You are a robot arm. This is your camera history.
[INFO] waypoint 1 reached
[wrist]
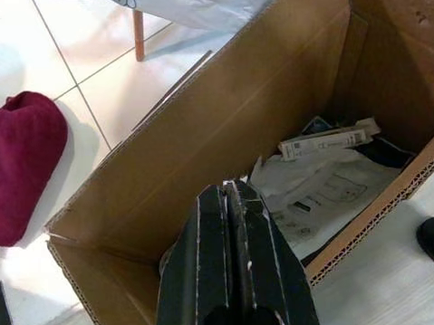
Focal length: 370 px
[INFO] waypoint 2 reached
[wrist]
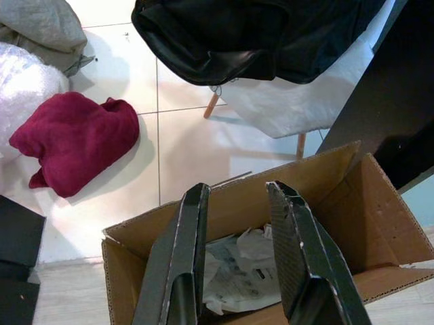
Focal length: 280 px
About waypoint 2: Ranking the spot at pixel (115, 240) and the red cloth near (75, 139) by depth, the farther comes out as the red cloth near (75, 139).
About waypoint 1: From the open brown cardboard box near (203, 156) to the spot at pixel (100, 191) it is 14 cm.
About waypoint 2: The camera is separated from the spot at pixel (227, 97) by 71 cm.
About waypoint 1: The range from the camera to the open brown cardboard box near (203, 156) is 45 cm.
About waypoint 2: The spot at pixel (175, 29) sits 54 cm from the camera.
